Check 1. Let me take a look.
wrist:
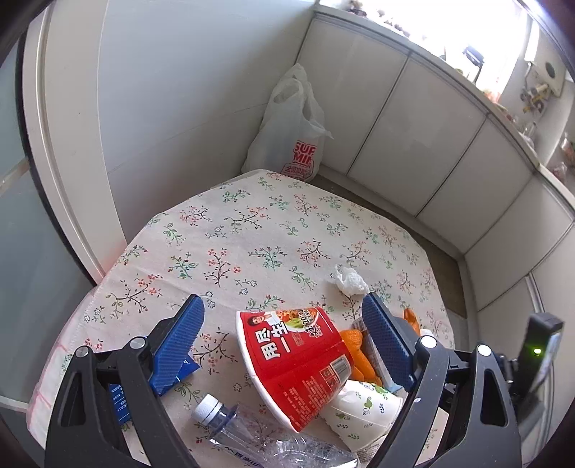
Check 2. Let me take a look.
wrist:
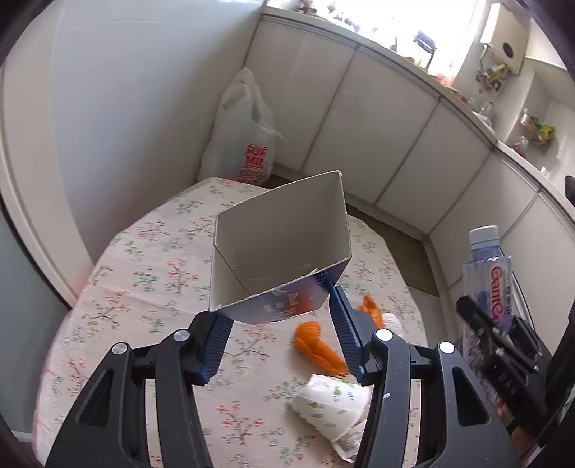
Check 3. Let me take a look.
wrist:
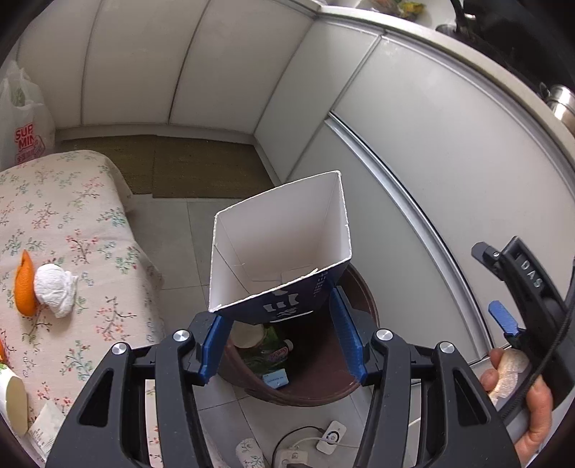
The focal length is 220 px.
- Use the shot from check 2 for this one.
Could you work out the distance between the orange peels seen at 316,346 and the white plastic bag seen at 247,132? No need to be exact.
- 700mm.
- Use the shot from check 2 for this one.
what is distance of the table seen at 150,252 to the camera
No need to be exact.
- 301mm.
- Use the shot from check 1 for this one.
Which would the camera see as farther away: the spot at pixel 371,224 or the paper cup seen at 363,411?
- The spot at pixel 371,224.
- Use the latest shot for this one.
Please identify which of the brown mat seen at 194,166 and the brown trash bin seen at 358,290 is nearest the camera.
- The brown trash bin.
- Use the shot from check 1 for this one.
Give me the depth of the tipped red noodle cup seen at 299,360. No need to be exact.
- 172mm.
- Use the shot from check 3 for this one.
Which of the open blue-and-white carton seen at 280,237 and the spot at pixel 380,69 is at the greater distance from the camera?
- The spot at pixel 380,69.
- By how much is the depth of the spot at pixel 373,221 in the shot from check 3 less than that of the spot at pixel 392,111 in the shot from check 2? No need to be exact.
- 237mm.
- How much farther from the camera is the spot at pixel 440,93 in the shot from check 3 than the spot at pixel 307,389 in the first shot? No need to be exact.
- 136mm.
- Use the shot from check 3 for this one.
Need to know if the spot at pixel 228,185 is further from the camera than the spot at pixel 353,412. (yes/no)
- Yes.
